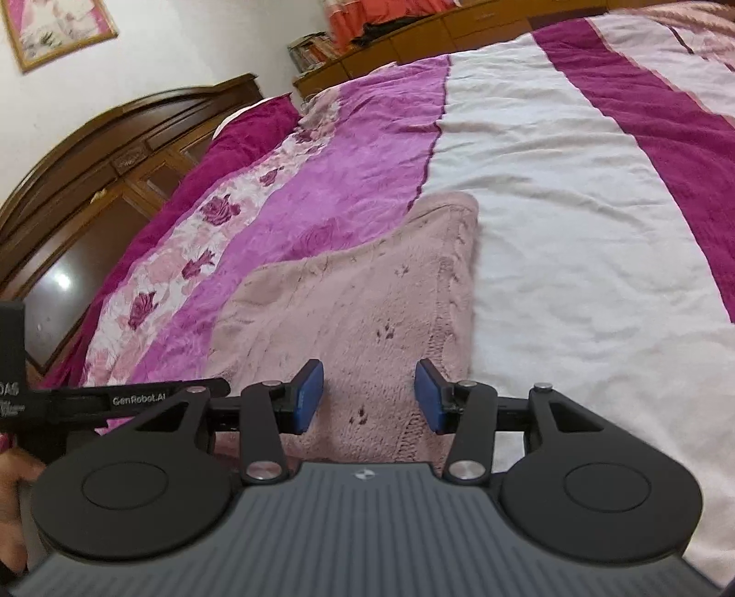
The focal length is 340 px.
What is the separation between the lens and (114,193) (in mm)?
983

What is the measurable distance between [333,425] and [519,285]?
0.559 ft

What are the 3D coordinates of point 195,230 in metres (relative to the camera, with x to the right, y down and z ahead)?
(-0.434, -0.141, 0.790)

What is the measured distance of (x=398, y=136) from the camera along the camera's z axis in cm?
69.4

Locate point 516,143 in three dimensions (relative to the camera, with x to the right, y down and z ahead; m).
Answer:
(0.202, -0.192, 0.405)

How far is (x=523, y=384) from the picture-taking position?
17.3 cm

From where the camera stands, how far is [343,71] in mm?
2108

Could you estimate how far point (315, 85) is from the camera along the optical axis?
2.230 metres

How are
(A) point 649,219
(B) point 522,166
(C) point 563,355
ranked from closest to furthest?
1. (C) point 563,355
2. (A) point 649,219
3. (B) point 522,166

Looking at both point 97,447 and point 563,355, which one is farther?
point 563,355

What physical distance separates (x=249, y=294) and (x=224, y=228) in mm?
514

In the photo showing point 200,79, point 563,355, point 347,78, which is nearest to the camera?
point 563,355

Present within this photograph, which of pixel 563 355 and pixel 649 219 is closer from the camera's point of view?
pixel 563 355

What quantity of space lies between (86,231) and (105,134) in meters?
0.474

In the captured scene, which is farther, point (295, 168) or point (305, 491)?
point (295, 168)

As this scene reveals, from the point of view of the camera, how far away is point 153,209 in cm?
107.1

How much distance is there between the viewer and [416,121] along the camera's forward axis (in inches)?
26.85

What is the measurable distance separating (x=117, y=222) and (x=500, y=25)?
92.39 inches

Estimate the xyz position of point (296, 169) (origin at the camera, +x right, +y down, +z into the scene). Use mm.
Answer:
(-196, -327, 911)

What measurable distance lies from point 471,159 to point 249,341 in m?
0.374

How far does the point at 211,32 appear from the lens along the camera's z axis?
1.571 meters

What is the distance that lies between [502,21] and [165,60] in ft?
6.627

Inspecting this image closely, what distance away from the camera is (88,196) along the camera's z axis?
0.928 metres
